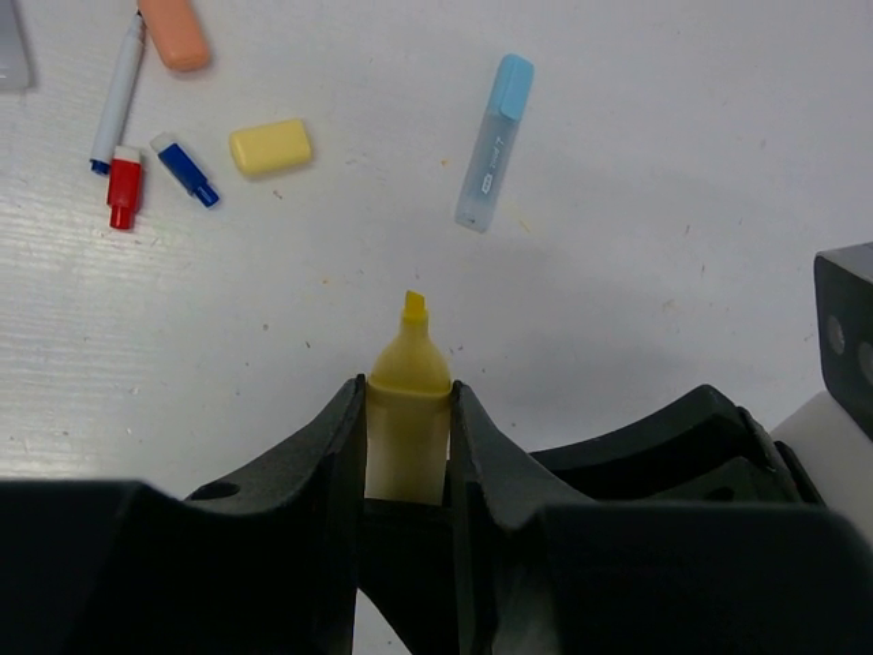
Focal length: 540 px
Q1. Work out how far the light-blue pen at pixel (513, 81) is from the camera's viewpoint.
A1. 13.6 inches

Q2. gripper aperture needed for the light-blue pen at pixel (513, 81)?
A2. 0.9 inches

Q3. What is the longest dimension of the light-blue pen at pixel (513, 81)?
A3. 4.6 inches

